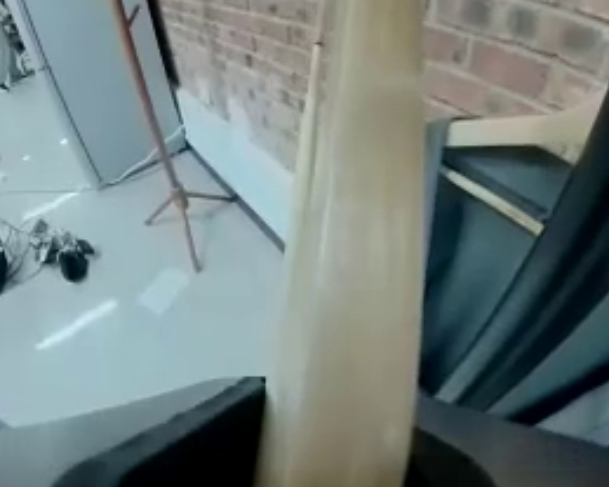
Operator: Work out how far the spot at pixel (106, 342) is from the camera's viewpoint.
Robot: Roughly 3.7 feet from the viewpoint.
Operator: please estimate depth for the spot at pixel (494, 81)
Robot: I'd say 1.4 feet.
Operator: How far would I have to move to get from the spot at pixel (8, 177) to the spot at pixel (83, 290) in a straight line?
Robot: My estimate is 4.0 feet.
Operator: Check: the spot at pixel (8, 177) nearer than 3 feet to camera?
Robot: No
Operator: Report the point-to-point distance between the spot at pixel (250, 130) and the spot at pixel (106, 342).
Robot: It's about 2.9 feet.
